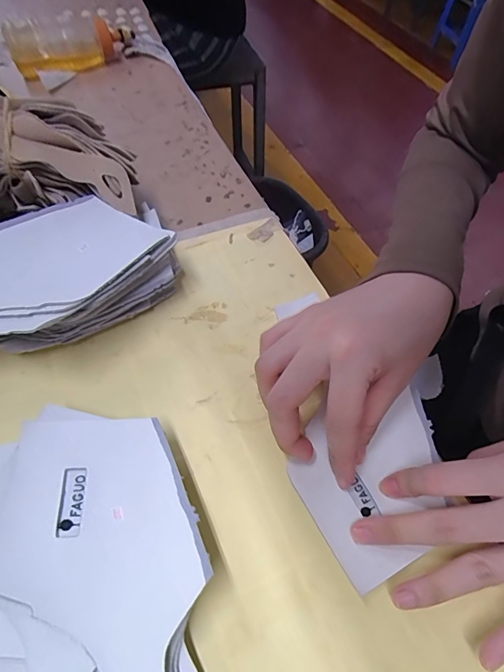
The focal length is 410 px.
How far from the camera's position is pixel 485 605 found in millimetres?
195

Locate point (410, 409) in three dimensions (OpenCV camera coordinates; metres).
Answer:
(0.102, 0.048, 0.251)

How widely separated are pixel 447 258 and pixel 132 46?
1.656ft

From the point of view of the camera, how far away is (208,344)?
298 mm

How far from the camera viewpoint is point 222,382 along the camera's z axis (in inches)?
11.00

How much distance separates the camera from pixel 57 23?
51.4cm

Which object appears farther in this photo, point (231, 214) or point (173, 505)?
point (231, 214)

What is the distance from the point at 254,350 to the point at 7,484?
6.51 inches

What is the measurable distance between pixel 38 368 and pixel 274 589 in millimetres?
209

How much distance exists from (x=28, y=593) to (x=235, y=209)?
0.320 meters

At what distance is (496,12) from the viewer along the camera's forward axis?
269 millimetres

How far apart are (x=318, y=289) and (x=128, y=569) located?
0.225 m

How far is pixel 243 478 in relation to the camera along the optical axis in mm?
241

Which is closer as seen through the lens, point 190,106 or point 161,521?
point 161,521

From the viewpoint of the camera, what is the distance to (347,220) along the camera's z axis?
1.595 meters

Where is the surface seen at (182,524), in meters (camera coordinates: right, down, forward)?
(-0.035, 0.096, 0.201)

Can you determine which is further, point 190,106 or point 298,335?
point 190,106

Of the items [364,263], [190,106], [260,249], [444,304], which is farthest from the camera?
[364,263]

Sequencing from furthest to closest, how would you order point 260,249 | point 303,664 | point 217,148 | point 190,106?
point 190,106, point 217,148, point 260,249, point 303,664

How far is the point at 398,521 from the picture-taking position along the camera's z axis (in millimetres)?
208

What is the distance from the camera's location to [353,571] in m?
0.208

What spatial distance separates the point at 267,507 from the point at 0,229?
0.256 metres

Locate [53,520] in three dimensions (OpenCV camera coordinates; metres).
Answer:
(-0.098, 0.093, 0.202)
